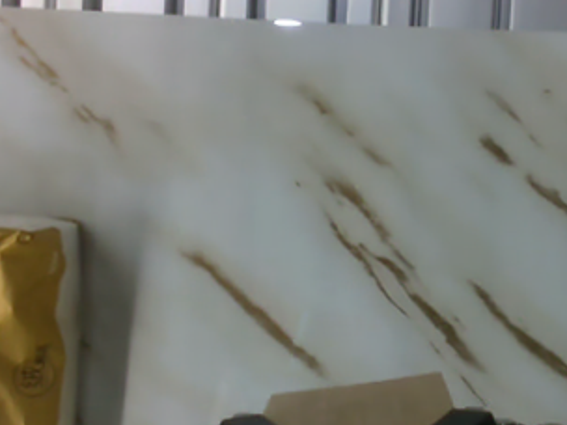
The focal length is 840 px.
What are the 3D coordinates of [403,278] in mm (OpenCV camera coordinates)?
(58, 32, 403)

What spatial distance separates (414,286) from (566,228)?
78 mm

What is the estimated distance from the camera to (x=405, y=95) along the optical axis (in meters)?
0.40

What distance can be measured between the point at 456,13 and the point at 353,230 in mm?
116

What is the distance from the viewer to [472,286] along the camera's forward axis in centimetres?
39.9

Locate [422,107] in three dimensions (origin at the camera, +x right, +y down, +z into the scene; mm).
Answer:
(66, -51, 398)

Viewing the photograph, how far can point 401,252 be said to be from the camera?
40.2 cm

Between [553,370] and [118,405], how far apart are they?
0.690 feet

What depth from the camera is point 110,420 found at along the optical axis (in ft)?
1.39

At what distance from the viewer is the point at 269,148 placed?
0.41 m

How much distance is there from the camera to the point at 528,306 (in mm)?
396

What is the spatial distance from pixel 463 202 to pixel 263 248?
9.9cm

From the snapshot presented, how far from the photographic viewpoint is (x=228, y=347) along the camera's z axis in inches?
16.31

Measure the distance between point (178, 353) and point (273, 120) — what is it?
122 mm

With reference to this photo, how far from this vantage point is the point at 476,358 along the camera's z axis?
40.0cm

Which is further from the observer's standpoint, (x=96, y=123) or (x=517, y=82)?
(x=96, y=123)

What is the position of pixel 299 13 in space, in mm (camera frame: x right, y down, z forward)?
(8, -96, 407)

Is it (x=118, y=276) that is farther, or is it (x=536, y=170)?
(x=118, y=276)

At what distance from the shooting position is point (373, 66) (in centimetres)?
40.1
